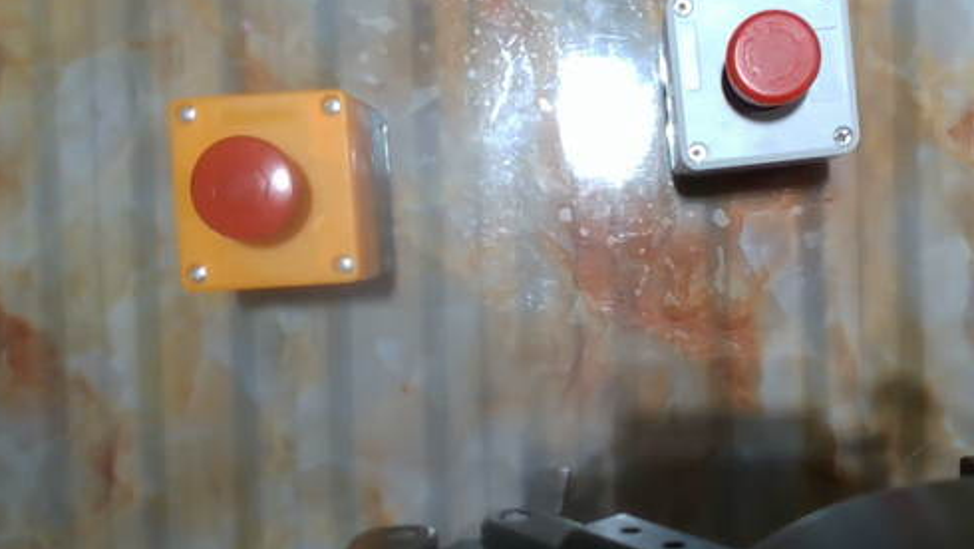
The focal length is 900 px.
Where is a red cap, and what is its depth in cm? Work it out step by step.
Pixel: (774, 48)
Edge pixels: (773, 10), (773, 106)
Apparent size = 106 - 10 = 96 px
Actual size ~ 3.5 cm
Distance from the camera = focal length * actual size / apparent size = 900 * 3.5 / 96 = 32.8 cm
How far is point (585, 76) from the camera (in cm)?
42.8
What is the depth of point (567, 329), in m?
0.431
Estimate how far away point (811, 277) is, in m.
0.430
